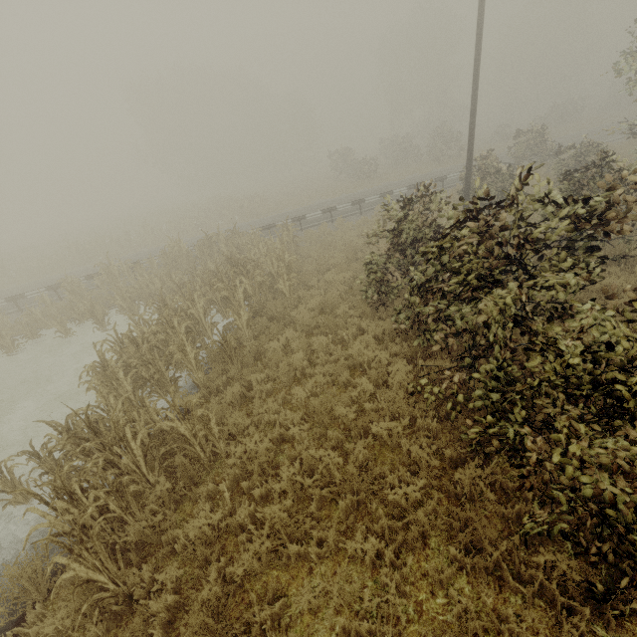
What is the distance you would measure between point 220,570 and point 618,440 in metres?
4.93

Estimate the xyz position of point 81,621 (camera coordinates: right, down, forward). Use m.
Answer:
(-3.01, 3.84, 4.04)

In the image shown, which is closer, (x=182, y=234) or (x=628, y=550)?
(x=628, y=550)

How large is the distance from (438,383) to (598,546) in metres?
3.20

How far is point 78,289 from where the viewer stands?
48.7 feet

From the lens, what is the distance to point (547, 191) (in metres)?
4.96

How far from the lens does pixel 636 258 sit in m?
8.85

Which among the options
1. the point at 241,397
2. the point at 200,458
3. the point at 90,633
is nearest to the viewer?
the point at 90,633

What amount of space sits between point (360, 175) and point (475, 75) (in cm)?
2047

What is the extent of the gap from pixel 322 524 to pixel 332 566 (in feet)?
1.65

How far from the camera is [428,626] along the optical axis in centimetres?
357

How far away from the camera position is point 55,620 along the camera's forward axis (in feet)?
12.4

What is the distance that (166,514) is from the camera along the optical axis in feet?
17.3

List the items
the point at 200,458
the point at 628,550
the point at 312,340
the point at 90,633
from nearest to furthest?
the point at 628,550
the point at 90,633
the point at 200,458
the point at 312,340

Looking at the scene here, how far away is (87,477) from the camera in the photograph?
4.12 metres

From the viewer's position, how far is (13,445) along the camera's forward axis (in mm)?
8750

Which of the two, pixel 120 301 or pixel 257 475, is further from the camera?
pixel 120 301

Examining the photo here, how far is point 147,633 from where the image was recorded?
3.80 meters

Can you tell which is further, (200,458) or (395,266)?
(395,266)
